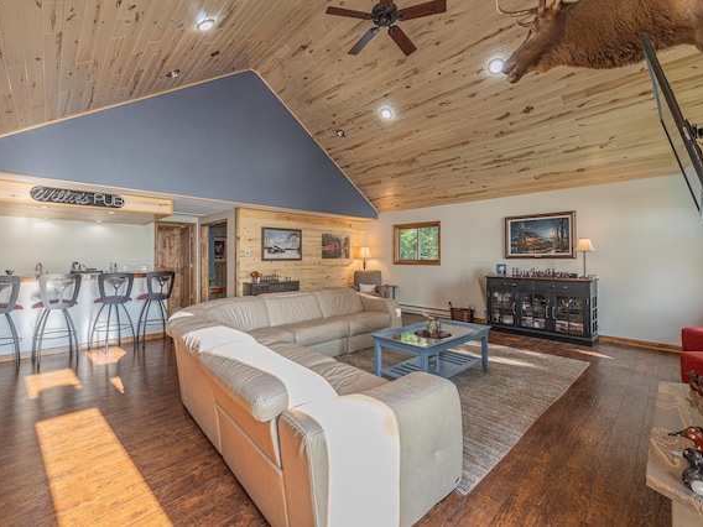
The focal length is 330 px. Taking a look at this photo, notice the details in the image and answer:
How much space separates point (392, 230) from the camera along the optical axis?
807cm

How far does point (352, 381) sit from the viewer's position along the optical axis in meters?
2.18

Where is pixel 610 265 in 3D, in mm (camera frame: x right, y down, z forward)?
(4035, 29, 5083)

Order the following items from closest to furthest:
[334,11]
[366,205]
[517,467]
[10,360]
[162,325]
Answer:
[517,467] < [334,11] < [10,360] < [162,325] < [366,205]

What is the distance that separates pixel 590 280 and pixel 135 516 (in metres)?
5.71

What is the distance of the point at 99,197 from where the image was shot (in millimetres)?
4465

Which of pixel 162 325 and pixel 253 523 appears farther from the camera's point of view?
pixel 162 325

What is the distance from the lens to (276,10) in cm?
369

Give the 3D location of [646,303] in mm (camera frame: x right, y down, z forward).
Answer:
(4318, 589, 4778)

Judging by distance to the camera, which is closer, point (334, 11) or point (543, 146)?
point (334, 11)

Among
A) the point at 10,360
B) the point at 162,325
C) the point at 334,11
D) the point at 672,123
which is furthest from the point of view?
the point at 162,325

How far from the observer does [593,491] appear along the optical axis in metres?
1.87

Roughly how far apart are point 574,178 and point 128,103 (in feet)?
21.9

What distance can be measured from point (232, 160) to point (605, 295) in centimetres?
640

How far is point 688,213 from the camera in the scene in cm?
442

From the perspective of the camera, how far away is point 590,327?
4844mm

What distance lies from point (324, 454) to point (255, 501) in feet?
2.63

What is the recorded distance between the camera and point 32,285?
14.2ft

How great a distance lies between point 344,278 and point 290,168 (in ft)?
10.1

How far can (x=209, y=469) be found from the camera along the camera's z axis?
6.78 ft

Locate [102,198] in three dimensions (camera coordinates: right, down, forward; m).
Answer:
(-3.44, -0.89, 4.48)

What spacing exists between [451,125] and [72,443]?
18.0 ft

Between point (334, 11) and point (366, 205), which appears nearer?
point (334, 11)
